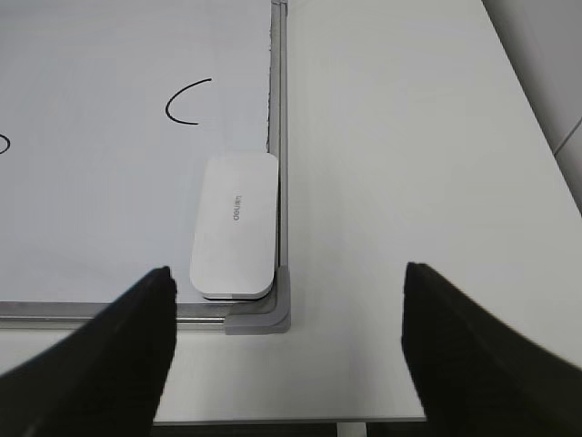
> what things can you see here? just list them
a whiteboard, an eraser, a white table and two dark gripper fingers
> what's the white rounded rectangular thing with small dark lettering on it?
a whiteboard eraser
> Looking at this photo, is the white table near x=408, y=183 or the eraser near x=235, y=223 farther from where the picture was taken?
the white table
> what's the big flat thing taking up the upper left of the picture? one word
whiteboard
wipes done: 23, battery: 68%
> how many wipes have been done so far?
23 wipes
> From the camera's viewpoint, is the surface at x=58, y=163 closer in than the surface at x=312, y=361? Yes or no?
no
